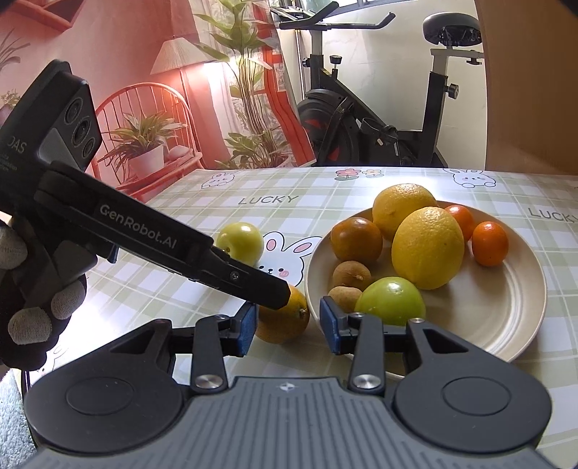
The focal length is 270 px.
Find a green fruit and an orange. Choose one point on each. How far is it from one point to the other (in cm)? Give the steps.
Green fruit: at (241, 241), depth ≈ 24.0 cm
Orange: at (285, 321), depth ≈ 15.3 cm
Gap in the image plane ≈ 6.1 cm
Depth gap = 24.0 - 15.3 = 8.7 cm
Straight-line distance = √(gap in the image plane² + depth gap²) = √(6.1² + 8.7²) = 10.6 cm
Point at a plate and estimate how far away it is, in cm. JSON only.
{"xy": [513, 310], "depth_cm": 13.6}
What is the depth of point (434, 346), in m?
0.07
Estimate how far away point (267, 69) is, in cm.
100.2
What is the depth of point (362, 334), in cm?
8.4
